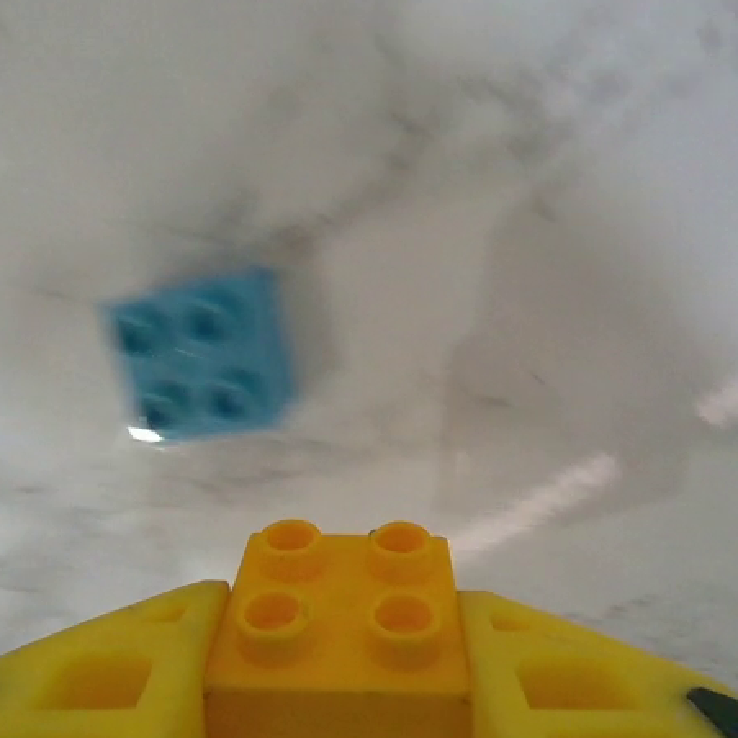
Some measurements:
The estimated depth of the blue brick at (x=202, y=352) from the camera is 13 cm.
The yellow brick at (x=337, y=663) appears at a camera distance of 7 cm.
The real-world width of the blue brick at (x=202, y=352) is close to 3 cm.
